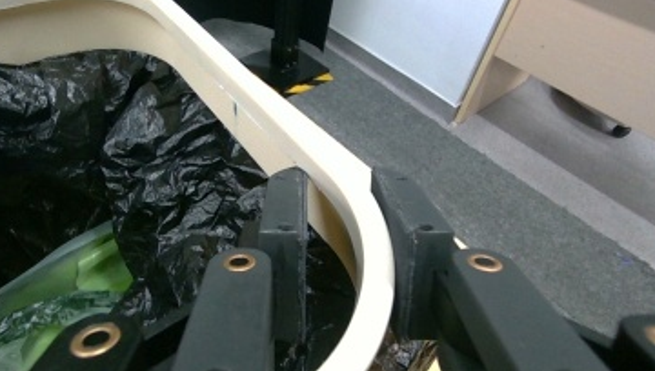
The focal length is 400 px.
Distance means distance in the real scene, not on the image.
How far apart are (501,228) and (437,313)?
1358 mm

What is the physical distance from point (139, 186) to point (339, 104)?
5.036 ft

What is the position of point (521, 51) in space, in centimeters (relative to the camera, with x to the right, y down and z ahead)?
(65.1, -45.2, 135.6)

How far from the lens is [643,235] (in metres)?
1.381

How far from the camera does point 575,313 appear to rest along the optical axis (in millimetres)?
1160

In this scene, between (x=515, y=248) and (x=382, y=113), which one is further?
(x=382, y=113)

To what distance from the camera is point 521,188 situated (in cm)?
145.0

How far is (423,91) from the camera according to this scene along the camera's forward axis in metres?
1.684

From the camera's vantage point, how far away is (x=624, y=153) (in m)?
1.654

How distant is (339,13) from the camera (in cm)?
185.4

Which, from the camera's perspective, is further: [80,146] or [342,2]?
[342,2]

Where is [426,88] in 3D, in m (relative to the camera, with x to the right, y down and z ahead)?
(0.411, -0.408, 1.667)

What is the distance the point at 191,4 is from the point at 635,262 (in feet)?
5.895

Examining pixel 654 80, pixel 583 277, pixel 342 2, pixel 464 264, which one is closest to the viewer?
pixel 464 264

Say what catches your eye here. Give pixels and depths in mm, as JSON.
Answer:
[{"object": "black liner bag", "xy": [146, 175], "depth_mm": 146}]

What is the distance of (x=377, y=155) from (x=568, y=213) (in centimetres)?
67.6

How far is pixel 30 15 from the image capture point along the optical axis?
5.28 inches

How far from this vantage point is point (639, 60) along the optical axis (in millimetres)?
1133
